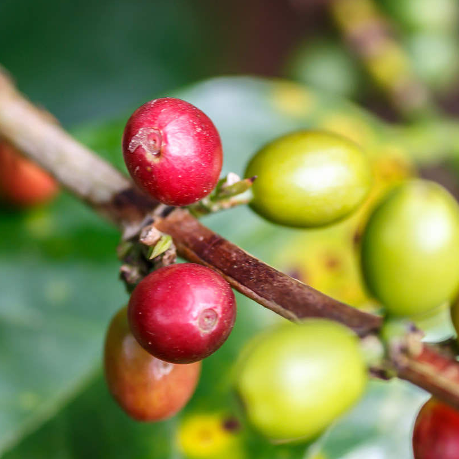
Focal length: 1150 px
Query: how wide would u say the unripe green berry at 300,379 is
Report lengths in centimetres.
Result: About 1.3 cm.
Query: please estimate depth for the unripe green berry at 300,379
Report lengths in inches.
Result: 5.0 in.
